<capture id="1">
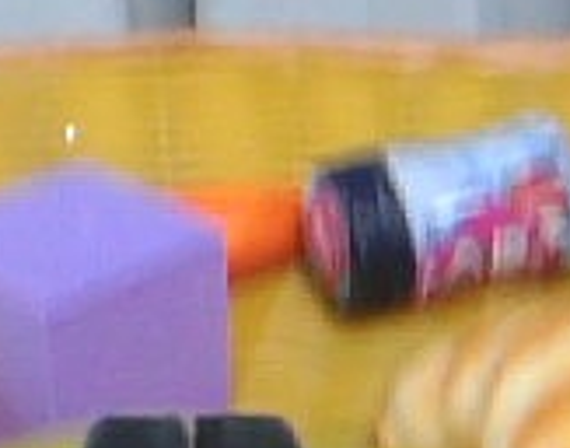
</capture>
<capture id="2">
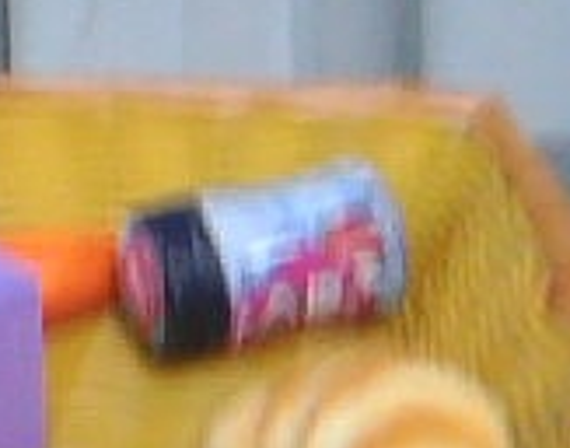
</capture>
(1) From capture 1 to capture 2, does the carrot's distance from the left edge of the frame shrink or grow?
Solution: Shrink.
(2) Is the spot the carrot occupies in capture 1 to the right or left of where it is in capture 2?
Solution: Right.
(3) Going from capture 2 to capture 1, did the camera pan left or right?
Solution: Left.
